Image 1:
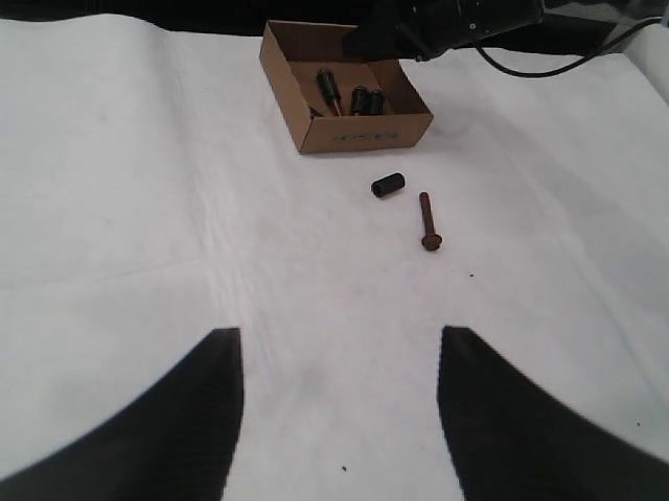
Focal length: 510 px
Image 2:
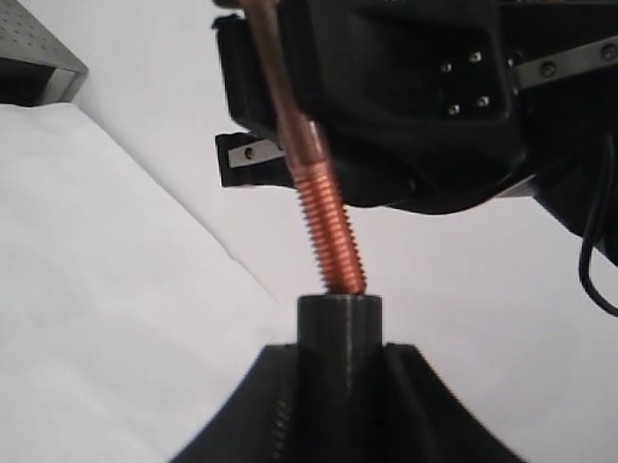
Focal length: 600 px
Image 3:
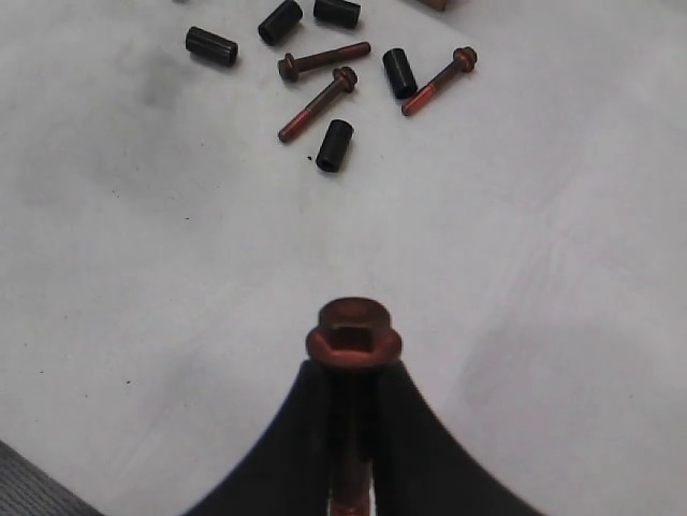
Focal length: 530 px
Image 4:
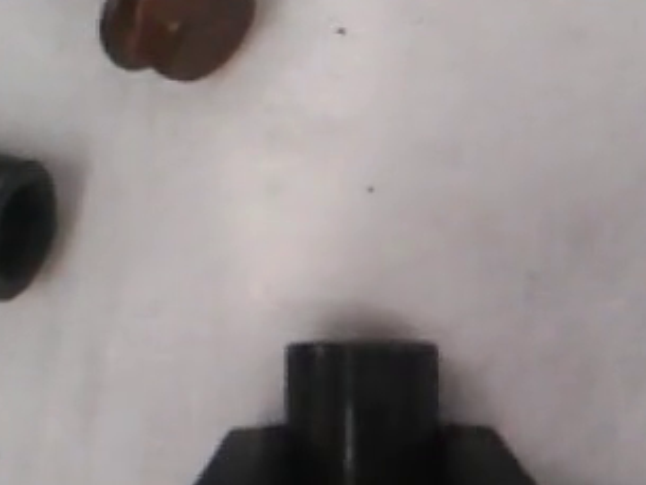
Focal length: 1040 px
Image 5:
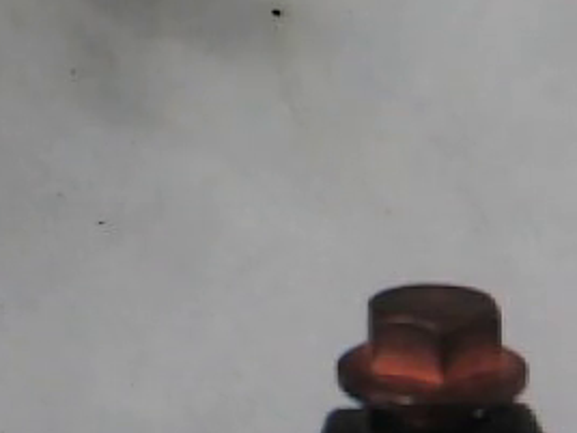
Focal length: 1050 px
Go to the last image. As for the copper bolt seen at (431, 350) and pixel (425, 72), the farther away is pixel (425, 72).
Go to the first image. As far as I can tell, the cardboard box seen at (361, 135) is 56 cm from the camera.
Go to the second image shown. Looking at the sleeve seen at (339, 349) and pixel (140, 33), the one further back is pixel (140, 33).
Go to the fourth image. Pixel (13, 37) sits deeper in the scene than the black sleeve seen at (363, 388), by 3 cm.
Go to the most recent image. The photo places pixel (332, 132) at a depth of 37 cm.
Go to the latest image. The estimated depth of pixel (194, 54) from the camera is 39 cm.
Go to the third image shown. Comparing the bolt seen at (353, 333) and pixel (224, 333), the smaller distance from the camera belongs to the bolt seen at (353, 333).
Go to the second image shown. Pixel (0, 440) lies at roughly 42 cm from the camera.
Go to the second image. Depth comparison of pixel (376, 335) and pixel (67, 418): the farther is pixel (67, 418).
